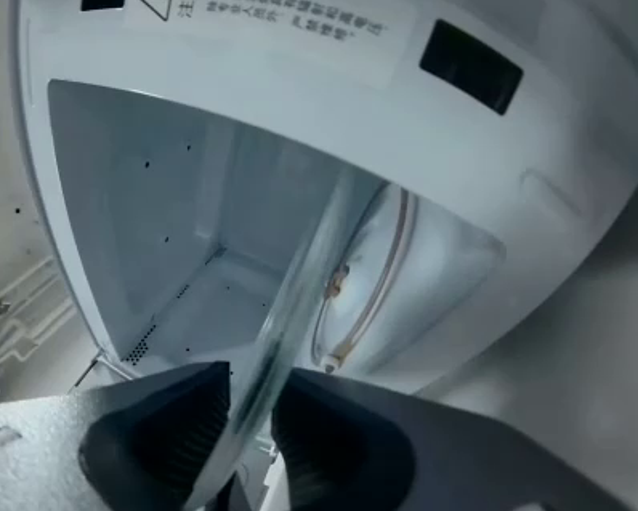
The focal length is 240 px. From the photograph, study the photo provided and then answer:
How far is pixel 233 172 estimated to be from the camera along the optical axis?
1.064ft

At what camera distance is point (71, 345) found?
1742mm

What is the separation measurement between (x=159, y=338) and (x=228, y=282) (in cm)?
14.2

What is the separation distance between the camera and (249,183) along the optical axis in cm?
33.8

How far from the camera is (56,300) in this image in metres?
1.69

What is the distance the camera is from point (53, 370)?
1.46m

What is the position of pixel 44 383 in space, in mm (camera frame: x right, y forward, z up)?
(-2760, 1310, -1456)

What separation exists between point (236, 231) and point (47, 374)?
3.17 meters

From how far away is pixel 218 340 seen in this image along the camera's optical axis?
0.30 metres

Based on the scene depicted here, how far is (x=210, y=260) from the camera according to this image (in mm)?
375

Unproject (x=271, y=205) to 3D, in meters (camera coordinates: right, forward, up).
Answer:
(-0.070, 0.360, 0.077)

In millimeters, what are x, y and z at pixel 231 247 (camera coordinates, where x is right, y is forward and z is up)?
(-151, 402, 14)

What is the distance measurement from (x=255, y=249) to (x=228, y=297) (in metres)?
0.10

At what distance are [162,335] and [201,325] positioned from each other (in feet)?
0.18

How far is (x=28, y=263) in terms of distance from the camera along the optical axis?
1.49m

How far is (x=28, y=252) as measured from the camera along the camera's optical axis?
145.9 centimetres
